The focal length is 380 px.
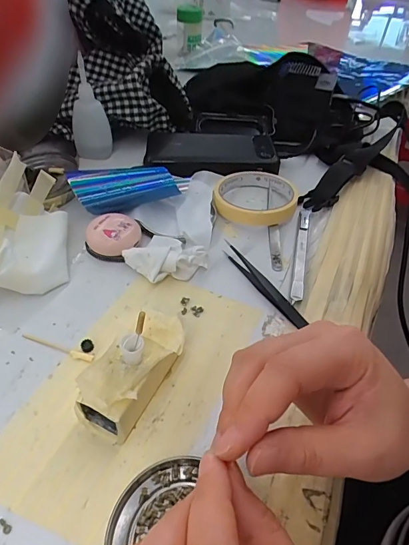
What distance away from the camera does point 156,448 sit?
0.776ft

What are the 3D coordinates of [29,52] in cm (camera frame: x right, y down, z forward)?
(-22.2, -27.9, 48.6)

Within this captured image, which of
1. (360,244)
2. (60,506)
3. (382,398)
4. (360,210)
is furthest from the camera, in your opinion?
(360,210)

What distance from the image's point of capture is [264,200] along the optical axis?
435mm

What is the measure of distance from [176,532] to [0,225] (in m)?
0.28

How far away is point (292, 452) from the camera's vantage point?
0.16m

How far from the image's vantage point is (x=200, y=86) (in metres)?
0.53

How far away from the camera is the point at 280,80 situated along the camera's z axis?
534 millimetres

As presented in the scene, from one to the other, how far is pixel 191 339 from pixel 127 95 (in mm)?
311

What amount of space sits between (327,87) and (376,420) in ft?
1.67

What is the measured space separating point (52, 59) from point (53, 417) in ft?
1.47

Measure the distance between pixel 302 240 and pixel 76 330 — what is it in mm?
227

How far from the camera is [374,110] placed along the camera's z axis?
21.55 inches

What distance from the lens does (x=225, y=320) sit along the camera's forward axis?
0.31 m

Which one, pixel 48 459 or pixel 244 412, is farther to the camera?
pixel 48 459

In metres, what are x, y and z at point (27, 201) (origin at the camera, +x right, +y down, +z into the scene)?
(-0.159, -0.064, 0.344)

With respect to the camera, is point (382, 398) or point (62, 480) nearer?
point (382, 398)

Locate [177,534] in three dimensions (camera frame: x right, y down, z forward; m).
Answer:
(-0.009, 0.090, 0.132)

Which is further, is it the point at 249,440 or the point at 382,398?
the point at 382,398

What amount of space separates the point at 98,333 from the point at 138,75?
0.31 metres

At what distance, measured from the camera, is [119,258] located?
344 millimetres

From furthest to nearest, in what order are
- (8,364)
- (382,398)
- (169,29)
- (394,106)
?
1. (169,29)
2. (394,106)
3. (8,364)
4. (382,398)

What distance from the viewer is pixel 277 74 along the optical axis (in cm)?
54.1
